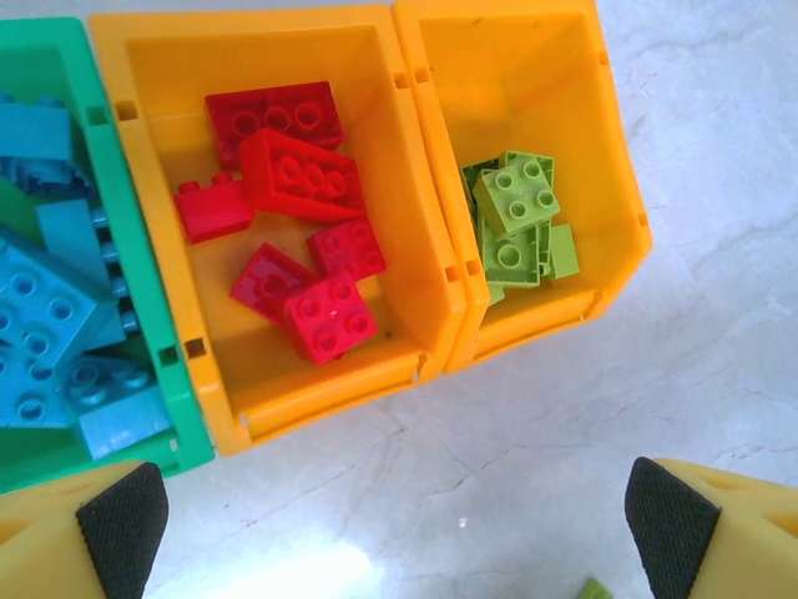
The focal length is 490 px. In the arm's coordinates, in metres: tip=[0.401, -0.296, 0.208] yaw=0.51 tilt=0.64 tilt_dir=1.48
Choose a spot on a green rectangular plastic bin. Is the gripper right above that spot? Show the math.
Green rectangular plastic bin: pixel (45, 55)
Where the gripper would land: (272, 396)
Gap right in the picture ≈ -0.086 m
Gap up in the picture ≈ 0.128 m
Picture right, in the arm's axes = (cos(yaw), sin(yaw)) = (cos(0.51), sin(0.51)) = (0.873, 0.488)
Picture up, in the arm's axes = (-sin(yaw), cos(yaw)) = (-0.488, 0.873)
Move = gap right × picture right + gap up × picture up = -0.086 × (0.873, 0.488) + 0.128 × (-0.488, 0.873) = (-0.138, 0.070) m
New position = tip + move = (0.401, -0.296) + (-0.138, 0.070) = (0.263, -0.226) m
Length of the move = √((-0.138)² + 0.070²) = 0.155 m
Lined up (within 0.02 m)? 0.155 ≥ 0.02, so no
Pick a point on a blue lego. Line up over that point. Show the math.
Blue lego: pixel (56, 311)
Where the gripper would land: (272, 396)
Gap right in the picture ≈ -0.083 m
Gap up in the picture ≈ 0.037 m
Picture right, in the arm's axes = (cos(yaw), sin(yaw)) = (cos(0.51), sin(0.51)) = (0.873, 0.488)
Picture up, in the arm's axes = (-sin(yaw), cos(yaw)) = (-0.488, 0.873)
Move = gap right × picture right + gap up × picture up = -0.083 × (0.873, 0.488) + 0.037 × (-0.488, 0.873) = (-0.091, -0.008) m
New position = tip + move = (0.401, -0.296) + (-0.091, -0.008) = (0.310, -0.304) m
Length of the move = √((-0.091)² + (-0.008)²) = 0.091 m
Lined up already (within 0.02 m)? 0.091 ≥ 0.02, so no
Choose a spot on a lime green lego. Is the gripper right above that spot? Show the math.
Lime green lego: pixel (514, 194)
Where the gripper would land: (272, 396)
Gap right in the picture ≈ 0.113 m
Gap up in the picture ≈ 0.098 m
Picture right, in the arm's axes = (cos(yaw), sin(yaw)) = (cos(0.51), sin(0.51)) = (0.873, 0.488)
Picture up, in the arm's axes = (-sin(yaw), cos(yaw)) = (-0.488, 0.873)
Move = gap right × picture right + gap up × picture up = 0.113 × (0.873, 0.488) + 0.098 × (-0.488, 0.873) = (0.051, 0.141) m
New position = tip + move = (0.401, -0.296) + (0.051, 0.141) = (0.452, -0.155) m
Length of the move = √(0.051² + 0.141²) = 0.150 m
Lined up (within 0.02 m)? 0.150 ≥ 0.02, so no
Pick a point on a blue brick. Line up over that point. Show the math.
Blue brick: pixel (115, 399)
Where the gripper would land: (272, 396)
Gap right in the picture ≈ -0.062 m
Gap up in the picture ≈ 0.004 m
Picture right, in the arm's axes = (cos(yaw), sin(yaw)) = (cos(0.51), sin(0.51)) = (0.873, 0.488)
Picture up, in the arm's axes = (-sin(yaw), cos(yaw)) = (-0.488, 0.873)
Move = gap right × picture right + gap up × picture up = -0.062 × (0.873, 0.488) + 0.004 × (-0.488, 0.873) = (-0.056, -0.027) m
New position = tip + move = (0.401, -0.296) + (-0.056, -0.027) = (0.345, -0.323) m
Length of the move = √((-0.056)² + (-0.027)²) = 0.062 m
Lined up already (within 0.02 m)? 0.062 ≥ 0.02, so no
